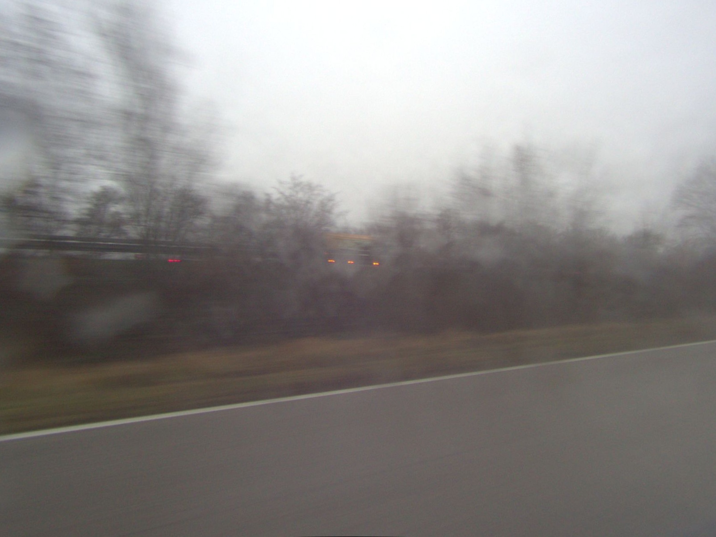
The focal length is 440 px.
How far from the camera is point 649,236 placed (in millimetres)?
20933

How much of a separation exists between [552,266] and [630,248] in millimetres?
6914

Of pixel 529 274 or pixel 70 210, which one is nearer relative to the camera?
pixel 70 210

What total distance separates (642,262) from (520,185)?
6.99m

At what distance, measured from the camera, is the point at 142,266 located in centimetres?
1100

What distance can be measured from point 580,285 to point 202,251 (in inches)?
544

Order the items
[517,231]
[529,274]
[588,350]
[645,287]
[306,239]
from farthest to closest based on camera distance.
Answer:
[645,287]
[529,274]
[517,231]
[306,239]
[588,350]

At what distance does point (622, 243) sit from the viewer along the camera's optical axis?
21.6 metres

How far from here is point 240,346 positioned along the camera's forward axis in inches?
359

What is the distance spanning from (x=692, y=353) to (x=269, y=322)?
8.81 m

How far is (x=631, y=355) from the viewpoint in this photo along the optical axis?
27.7 ft

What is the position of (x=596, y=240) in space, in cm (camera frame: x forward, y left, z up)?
(1866, -1004, 112)

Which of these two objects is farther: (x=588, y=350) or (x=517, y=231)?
(x=517, y=231)

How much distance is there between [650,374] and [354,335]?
538 centimetres

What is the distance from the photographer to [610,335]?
11050 millimetres

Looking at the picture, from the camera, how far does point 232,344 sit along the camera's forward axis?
9.12 metres

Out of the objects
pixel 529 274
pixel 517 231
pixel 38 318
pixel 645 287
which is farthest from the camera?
pixel 645 287

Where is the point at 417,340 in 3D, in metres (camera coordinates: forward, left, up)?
(9.20, -1.25, -1.44)

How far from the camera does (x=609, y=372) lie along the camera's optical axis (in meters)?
6.86

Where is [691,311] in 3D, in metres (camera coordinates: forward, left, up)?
(17.81, -13.37, -1.66)

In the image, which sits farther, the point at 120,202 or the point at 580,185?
the point at 580,185

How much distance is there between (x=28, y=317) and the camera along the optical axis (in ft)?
24.8

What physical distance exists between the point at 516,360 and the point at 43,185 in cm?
1015
